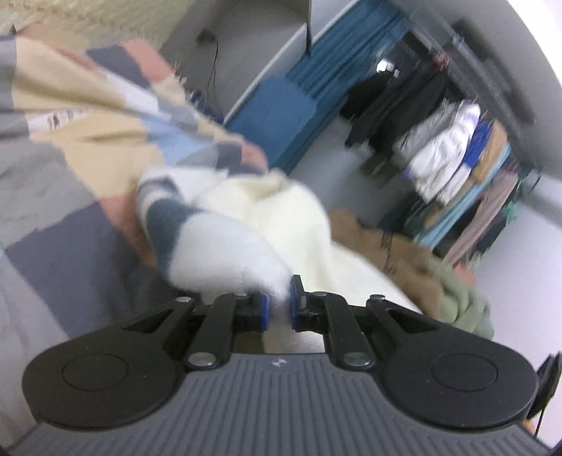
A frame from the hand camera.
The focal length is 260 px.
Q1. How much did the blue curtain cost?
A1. Can't tell from a photo.

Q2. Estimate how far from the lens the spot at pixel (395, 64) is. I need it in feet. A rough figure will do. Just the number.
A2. 6

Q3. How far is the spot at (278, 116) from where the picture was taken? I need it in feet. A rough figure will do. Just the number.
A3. 5

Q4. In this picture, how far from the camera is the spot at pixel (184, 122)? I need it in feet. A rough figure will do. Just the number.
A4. 2

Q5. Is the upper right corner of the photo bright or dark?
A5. Bright

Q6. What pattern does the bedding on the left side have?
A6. It has a patchwork-like pattern of angular patches in several colours.

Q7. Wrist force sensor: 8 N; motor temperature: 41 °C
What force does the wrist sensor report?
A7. The wrist force sensor reports 8 N.

